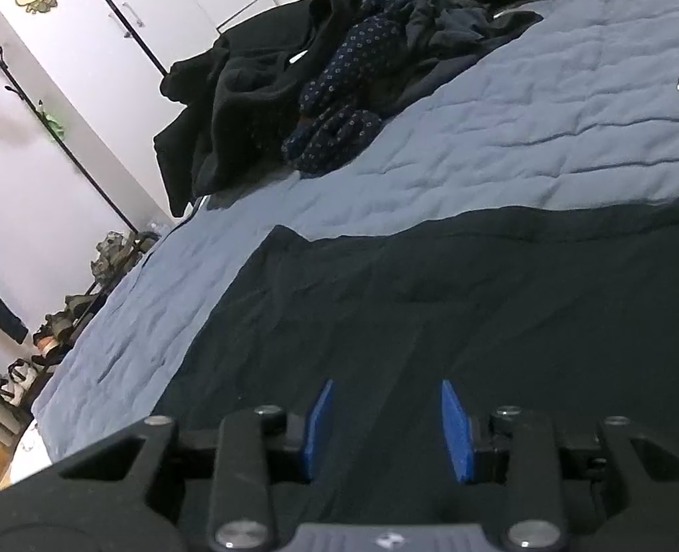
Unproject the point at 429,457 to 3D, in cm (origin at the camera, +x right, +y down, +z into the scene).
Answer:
(4.0, 8.4, 21.6)

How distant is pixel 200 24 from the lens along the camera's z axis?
2012 mm

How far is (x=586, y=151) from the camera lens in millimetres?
322

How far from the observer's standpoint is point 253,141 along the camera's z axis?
614mm

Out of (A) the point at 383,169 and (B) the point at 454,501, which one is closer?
(B) the point at 454,501

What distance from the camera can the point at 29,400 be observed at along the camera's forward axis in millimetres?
1764

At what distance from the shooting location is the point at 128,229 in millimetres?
2212

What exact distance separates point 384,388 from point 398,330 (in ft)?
0.130

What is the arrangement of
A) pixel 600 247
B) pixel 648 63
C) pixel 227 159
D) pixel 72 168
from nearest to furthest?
pixel 600 247
pixel 648 63
pixel 227 159
pixel 72 168

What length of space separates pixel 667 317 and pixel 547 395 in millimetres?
67

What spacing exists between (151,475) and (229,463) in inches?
0.52

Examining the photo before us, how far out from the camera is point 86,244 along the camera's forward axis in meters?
2.130

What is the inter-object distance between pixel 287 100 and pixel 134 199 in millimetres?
1687

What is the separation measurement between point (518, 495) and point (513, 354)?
0.171 m

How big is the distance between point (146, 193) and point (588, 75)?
6.165 feet

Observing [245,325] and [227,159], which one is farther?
[227,159]

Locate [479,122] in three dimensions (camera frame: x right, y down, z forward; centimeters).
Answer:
(13.0, -14.5, 44.1)

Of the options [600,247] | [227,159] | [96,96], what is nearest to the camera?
[600,247]

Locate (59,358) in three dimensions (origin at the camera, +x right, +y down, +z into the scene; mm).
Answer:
(-1183, 344, 1841)

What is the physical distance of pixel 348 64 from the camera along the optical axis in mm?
530

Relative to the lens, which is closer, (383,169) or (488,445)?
(488,445)

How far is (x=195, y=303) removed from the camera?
0.523 meters

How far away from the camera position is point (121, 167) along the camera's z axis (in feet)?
6.167
